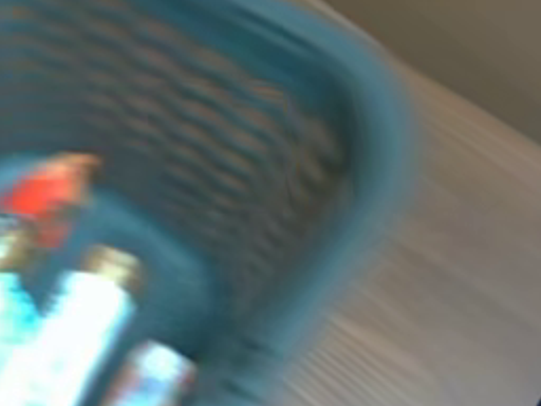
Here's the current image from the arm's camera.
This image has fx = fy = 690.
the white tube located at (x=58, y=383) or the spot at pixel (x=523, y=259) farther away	The spot at pixel (x=523, y=259)
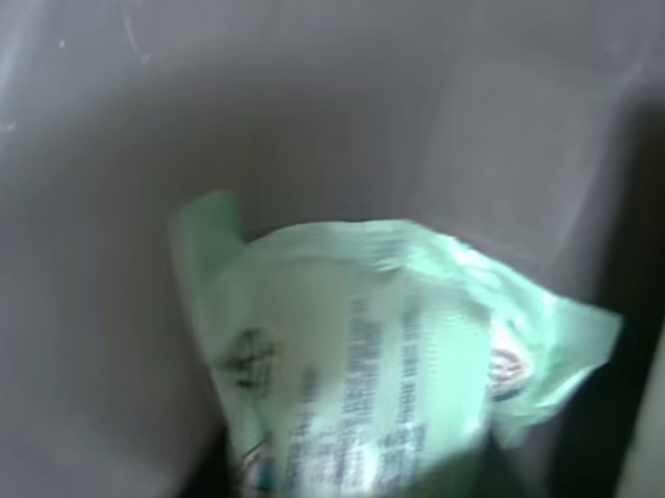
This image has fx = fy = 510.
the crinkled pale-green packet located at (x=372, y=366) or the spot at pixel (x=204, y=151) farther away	The spot at pixel (x=204, y=151)
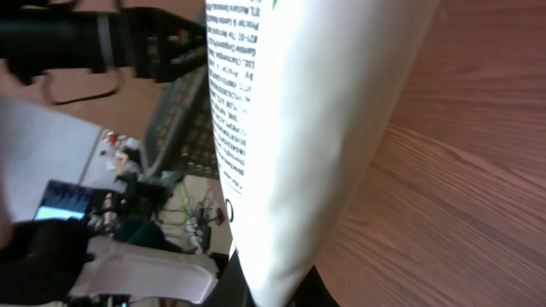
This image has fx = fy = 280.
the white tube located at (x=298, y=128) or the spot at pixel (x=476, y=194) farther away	The spot at pixel (x=476, y=194)
